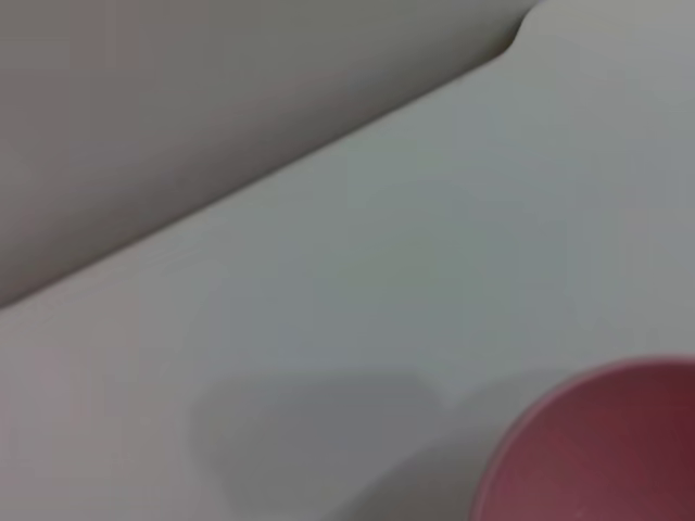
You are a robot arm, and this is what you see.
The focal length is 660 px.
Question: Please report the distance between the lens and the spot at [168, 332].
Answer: around 31.6 cm

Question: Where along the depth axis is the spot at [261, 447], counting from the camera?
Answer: around 28.3 cm

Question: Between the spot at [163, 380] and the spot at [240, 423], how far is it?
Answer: around 4.2 cm

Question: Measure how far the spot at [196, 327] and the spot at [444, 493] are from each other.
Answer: around 13.6 cm

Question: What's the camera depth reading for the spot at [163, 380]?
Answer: around 30.2 cm

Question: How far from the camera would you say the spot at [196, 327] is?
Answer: around 31.7 cm

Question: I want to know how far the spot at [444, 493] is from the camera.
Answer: around 27.0 cm

